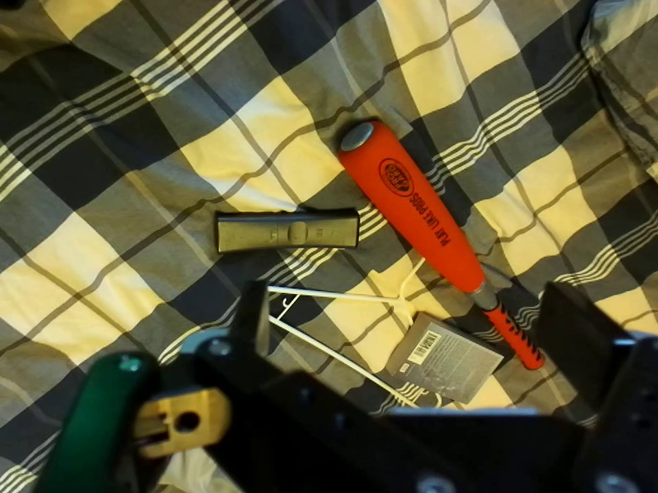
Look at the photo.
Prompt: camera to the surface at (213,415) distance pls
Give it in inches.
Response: 4.5 in.

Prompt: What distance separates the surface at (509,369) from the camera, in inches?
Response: 34.2 in.

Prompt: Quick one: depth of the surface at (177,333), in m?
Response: 0.659 m.

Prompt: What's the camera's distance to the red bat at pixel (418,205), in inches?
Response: 25.0 in.

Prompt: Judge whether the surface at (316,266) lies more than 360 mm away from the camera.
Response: Yes.

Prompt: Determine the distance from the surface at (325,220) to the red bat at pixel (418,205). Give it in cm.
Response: 12.0 cm.

